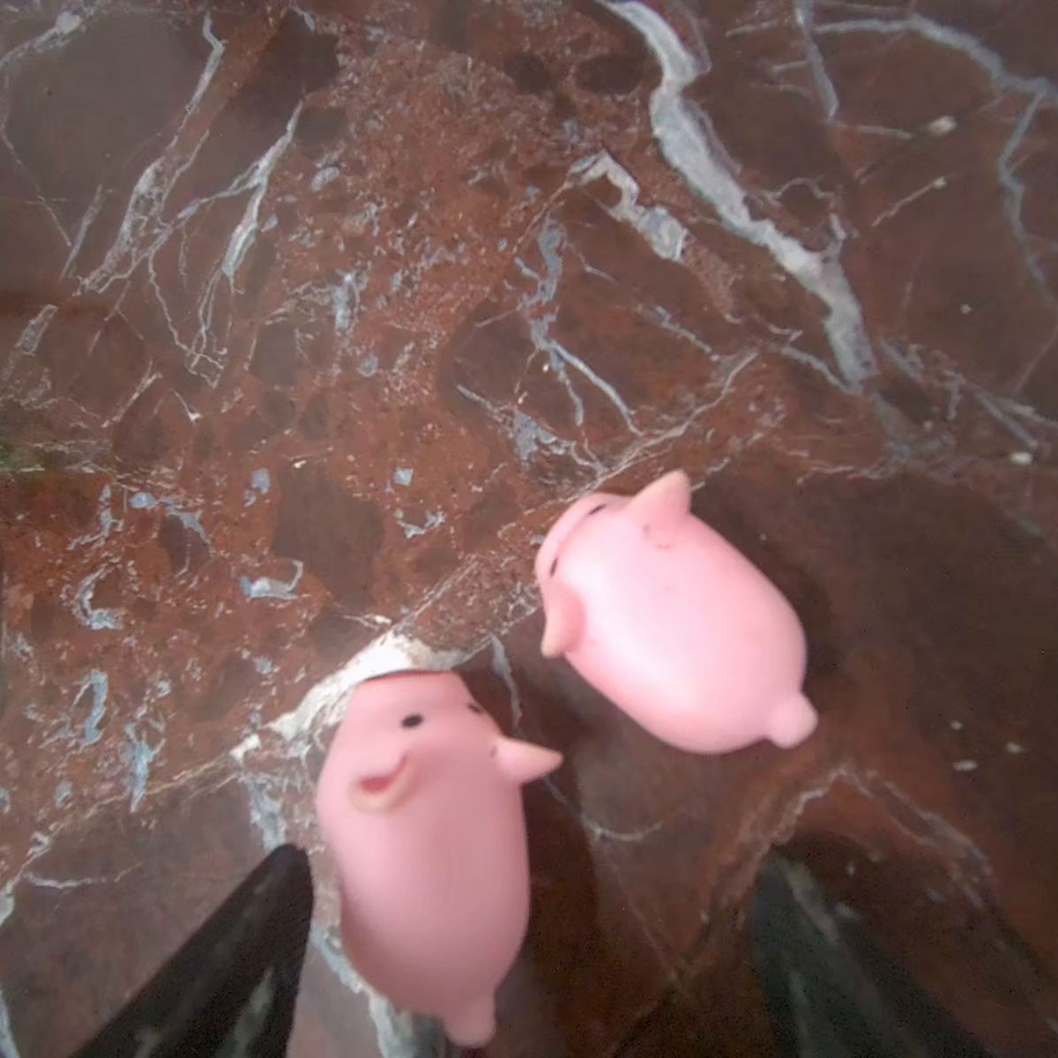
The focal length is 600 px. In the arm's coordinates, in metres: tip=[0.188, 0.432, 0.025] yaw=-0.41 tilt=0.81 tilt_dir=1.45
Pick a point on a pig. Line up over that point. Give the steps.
Pig: at (417, 787)
Where the gripper would land: (515, 873)
Gap right in the picture: about -0.010 m
Gap up in the picture: about 0.013 m
Picture right, in the arm's axes = (cos(yaw), sin(yaw)) = (cos(-0.41), sin(-0.41)) = (0.917, -0.399)
Picture up, in the arm's axes = (-sin(yaw), cos(yaw)) = (0.399, 0.917)
Move = gap right * picture right + gap up * picture up = -0.010 * (0.917, -0.399) + 0.013 * (0.399, 0.917) = (-0.004, 0.016) m
New position = tip + move = (0.188, 0.432) + (-0.004, 0.016) = (0.184, 0.448) m
Length of the move = sqrt((-0.004)^2 + 0.016^2) = 0.016 m
Lined up before moving (within 0.02 m)? 0.016 < 0.02, so yes
